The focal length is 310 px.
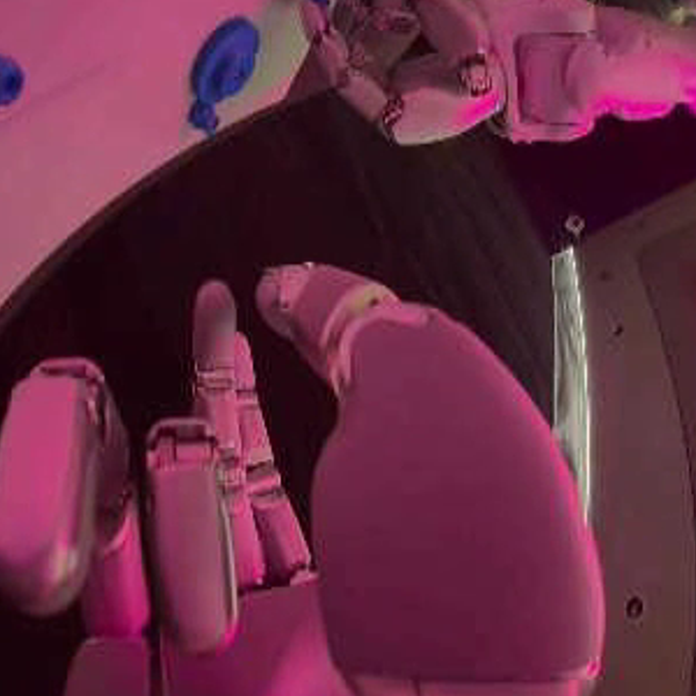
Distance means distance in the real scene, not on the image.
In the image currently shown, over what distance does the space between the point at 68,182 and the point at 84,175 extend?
13 millimetres

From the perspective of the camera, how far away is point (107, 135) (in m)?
0.14

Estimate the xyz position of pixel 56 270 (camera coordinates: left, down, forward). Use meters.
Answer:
(0.206, -0.053, 0.163)

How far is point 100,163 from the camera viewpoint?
0.15 meters

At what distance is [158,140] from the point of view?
0.20 metres

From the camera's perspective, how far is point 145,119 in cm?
16.8

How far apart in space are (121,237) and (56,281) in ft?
0.20

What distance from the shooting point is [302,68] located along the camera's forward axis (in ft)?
1.07

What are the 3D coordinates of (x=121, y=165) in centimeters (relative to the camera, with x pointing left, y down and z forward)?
(15.9, -11.2, 17.8)

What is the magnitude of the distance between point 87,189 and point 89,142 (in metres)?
0.04

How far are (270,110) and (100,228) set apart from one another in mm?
244

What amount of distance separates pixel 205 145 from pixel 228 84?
0.297ft

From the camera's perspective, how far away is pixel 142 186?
21.9 cm

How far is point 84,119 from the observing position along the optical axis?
0.12 metres

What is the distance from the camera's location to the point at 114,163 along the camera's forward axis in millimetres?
169

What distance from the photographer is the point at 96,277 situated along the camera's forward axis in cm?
18.7

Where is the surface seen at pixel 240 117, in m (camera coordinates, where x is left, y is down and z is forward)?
(0.110, -0.202, 0.295)
